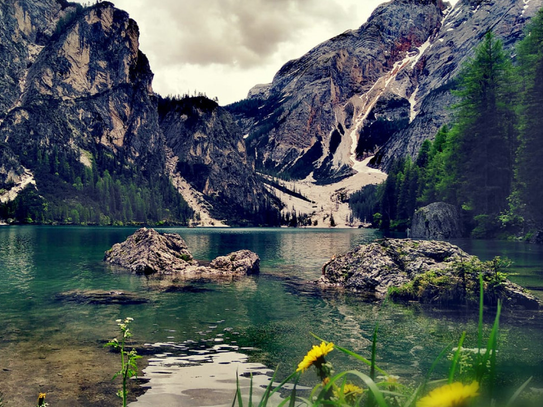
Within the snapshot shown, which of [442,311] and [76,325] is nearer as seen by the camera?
[76,325]

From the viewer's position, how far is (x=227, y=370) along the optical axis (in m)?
10.5

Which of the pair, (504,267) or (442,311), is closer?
(442,311)

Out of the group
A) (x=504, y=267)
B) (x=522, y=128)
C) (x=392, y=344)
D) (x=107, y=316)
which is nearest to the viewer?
(x=392, y=344)

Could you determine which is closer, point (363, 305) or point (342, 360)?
point (342, 360)

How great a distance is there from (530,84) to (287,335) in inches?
2184

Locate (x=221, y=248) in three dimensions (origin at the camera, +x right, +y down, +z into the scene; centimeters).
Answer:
(-732, 648, 5741)

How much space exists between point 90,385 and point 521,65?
68113 mm

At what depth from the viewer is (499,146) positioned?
6360cm

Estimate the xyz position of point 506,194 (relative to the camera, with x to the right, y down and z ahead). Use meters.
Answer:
(35.15, -1.32, 63.49)

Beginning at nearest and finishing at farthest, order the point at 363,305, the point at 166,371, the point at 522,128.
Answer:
the point at 166,371 → the point at 363,305 → the point at 522,128

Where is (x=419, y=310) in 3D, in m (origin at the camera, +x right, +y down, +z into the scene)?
(6.47, 4.69, 18.24)

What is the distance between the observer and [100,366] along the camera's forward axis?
10533 millimetres

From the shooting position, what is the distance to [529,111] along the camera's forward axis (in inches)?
2107

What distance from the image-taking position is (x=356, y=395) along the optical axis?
9.20 feet

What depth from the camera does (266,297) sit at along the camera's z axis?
21546 millimetres

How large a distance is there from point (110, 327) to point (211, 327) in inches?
152

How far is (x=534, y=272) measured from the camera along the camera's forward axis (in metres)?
26.4

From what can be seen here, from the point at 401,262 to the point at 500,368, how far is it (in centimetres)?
1554

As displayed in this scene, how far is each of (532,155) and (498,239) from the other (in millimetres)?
13383

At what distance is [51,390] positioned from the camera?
888 centimetres

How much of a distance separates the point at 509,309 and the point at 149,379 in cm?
1518

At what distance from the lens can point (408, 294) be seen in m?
20.8
